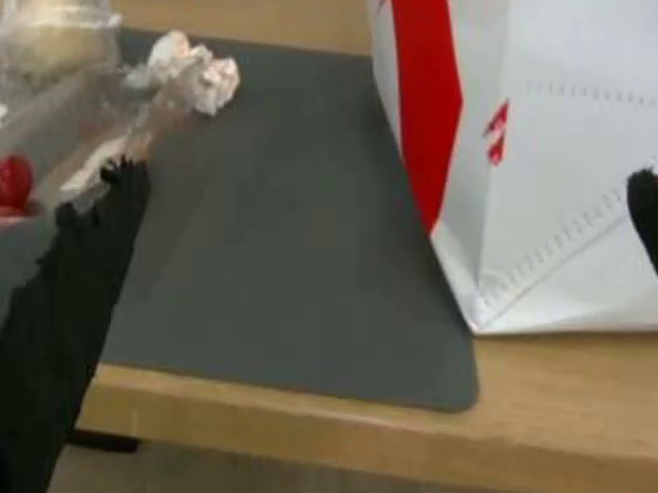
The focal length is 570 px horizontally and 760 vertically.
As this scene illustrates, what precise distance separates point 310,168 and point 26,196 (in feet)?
0.60

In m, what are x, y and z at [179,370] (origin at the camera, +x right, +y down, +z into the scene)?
(-0.068, 0.042, 0.269)

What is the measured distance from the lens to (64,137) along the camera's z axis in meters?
0.40

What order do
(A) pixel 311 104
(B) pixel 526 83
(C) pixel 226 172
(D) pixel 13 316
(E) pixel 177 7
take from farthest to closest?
1. (E) pixel 177 7
2. (A) pixel 311 104
3. (C) pixel 226 172
4. (B) pixel 526 83
5. (D) pixel 13 316

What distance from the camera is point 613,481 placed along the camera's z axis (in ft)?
0.84

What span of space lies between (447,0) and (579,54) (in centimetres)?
6.2

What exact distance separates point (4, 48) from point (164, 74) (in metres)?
0.13

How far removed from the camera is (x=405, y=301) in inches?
12.39

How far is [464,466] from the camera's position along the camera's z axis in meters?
0.26

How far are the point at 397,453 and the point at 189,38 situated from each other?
0.44 m

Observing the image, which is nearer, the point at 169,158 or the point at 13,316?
the point at 13,316

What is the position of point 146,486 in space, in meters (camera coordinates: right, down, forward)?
(-0.376, 0.370, 1.230)

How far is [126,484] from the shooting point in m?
1.23

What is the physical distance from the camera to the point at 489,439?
25.7 centimetres

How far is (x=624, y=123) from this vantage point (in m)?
0.25

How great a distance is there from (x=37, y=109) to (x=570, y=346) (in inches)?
14.13

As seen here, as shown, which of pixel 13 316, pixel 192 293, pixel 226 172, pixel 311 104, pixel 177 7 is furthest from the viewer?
pixel 177 7

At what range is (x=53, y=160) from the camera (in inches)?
14.89

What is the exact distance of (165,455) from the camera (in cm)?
128.4

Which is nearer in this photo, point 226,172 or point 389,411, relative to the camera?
point 389,411

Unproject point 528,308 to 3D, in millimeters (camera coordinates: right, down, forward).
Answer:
(99, 23, 285)

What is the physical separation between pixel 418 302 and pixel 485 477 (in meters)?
0.08

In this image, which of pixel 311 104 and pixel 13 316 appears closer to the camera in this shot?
pixel 13 316
